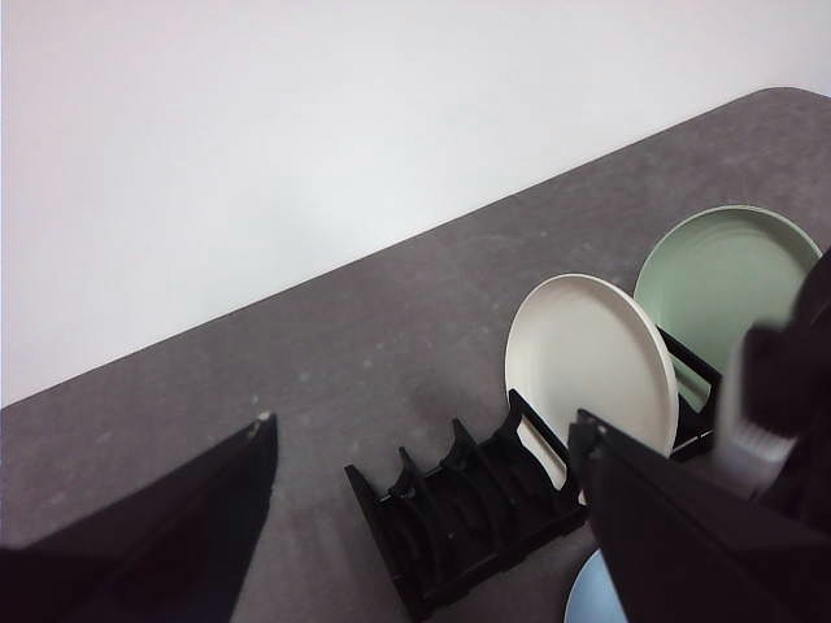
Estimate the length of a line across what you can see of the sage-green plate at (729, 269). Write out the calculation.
True size ≈ 14.4 cm
Edge pixels: (679, 339), (773, 212)
Size in the image = √((773 - 679)² + (339 - 212)²) = 158 px
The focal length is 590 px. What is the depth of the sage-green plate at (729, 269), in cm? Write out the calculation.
Depth = focal length × true size / size in the image = 590 × 14.4 / 158 = 53.8 cm
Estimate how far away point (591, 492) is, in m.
0.120
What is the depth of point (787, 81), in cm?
109.0
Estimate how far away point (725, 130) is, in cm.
99.7
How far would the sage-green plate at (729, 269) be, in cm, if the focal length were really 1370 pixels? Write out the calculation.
Depth = focal length × true size / size in the image = 1370 × 14.4 / 158 = 124.9 cm
